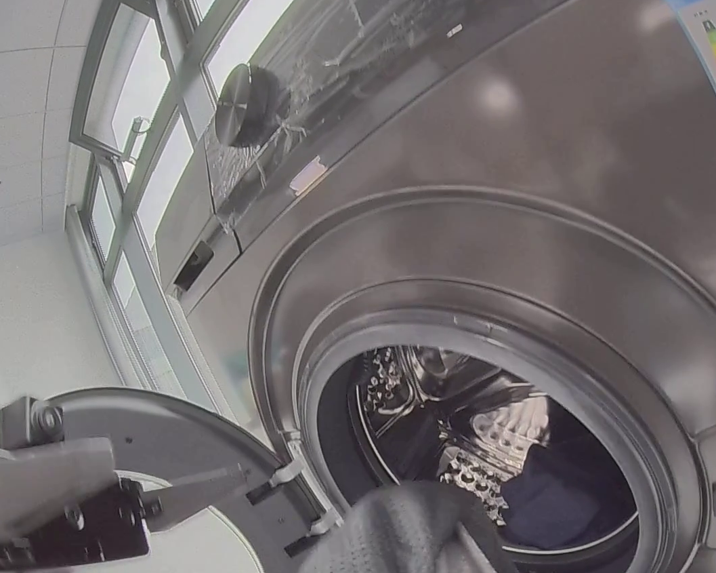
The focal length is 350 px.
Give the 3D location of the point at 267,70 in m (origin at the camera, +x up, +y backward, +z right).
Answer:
(0.142, -0.214, -0.063)

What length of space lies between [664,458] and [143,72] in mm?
2685

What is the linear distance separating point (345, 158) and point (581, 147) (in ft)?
0.398

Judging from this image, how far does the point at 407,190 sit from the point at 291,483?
0.328 meters

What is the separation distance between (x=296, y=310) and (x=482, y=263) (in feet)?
0.522

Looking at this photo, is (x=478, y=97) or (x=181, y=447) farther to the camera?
(x=181, y=447)

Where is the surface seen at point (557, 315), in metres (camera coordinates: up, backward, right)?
(-0.013, -0.151, 0.095)

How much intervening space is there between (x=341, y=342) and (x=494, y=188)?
0.150m

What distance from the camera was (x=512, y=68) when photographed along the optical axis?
0.125m

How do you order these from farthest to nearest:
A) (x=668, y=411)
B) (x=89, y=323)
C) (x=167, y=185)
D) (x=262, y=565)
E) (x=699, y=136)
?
(x=89, y=323) → (x=167, y=185) → (x=262, y=565) → (x=668, y=411) → (x=699, y=136)

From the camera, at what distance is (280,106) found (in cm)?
20.7

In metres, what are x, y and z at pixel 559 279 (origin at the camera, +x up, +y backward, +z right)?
(0.005, -0.144, 0.091)

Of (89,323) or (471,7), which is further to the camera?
(89,323)

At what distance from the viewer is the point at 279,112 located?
208 millimetres

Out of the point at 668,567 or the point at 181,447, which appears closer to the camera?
the point at 668,567

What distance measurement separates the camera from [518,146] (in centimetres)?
13.4

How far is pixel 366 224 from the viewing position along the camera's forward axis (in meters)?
0.204

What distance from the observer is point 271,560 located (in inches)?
12.29

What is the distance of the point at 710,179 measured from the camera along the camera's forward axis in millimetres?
87

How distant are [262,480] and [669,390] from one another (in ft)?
1.181

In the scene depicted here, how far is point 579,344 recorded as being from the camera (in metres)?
0.146

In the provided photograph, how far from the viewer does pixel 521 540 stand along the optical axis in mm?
302

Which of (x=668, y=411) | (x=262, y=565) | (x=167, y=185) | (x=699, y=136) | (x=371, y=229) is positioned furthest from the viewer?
(x=167, y=185)
